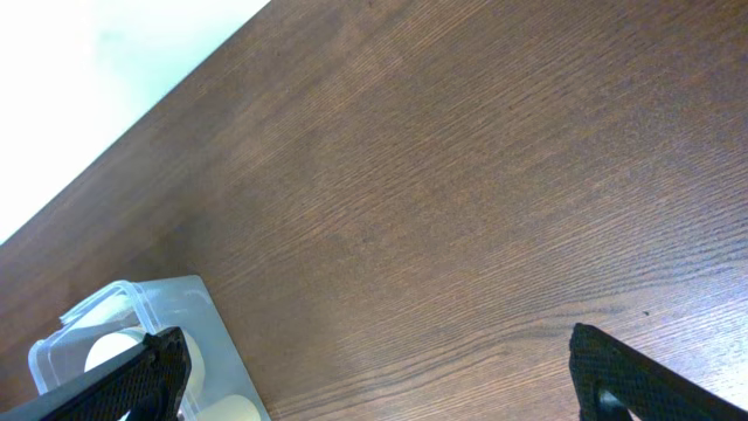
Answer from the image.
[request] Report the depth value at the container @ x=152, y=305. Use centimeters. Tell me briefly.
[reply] Close to 36.4cm.
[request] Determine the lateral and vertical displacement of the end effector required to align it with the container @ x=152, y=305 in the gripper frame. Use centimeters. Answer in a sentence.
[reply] Move the gripper 21.2cm left and 16.5cm down.
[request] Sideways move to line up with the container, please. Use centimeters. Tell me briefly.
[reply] Close to 21.2cm left.
